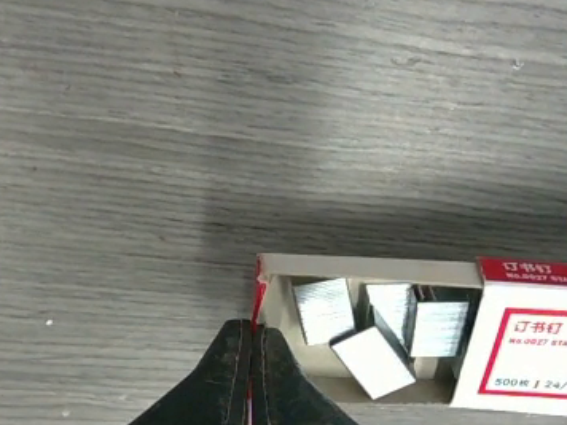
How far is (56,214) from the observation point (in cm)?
14.3

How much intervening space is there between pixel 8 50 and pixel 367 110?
7.8cm

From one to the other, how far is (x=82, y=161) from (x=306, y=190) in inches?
2.07

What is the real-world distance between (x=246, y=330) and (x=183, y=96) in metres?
0.053

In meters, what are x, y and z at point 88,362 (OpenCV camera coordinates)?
(-0.052, 0.040, 0.161)

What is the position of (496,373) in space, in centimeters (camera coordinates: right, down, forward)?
(4.9, 3.7, 14.4)

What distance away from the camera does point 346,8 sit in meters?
0.136

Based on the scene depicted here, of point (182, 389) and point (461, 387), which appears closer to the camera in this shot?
point (182, 389)

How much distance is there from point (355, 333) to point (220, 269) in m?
0.037

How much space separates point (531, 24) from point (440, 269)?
59 mm

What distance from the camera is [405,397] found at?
0.499 feet

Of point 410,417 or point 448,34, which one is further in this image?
point 410,417

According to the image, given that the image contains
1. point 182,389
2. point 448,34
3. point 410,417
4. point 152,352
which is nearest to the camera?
point 182,389

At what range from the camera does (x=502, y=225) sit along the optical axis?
16.6cm

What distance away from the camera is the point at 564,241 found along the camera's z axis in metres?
0.171

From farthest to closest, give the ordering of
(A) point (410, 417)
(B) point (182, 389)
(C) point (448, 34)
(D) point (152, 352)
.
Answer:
(A) point (410, 417) → (D) point (152, 352) → (C) point (448, 34) → (B) point (182, 389)

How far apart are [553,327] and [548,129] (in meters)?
0.049

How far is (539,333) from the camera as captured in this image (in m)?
0.139

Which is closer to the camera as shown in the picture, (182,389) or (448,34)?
(182,389)

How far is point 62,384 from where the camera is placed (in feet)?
0.532

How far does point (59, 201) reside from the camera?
14.2 centimetres

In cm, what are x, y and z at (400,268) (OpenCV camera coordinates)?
(2.6, 1.3, 14.0)

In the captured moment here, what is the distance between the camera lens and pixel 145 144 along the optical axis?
0.460ft
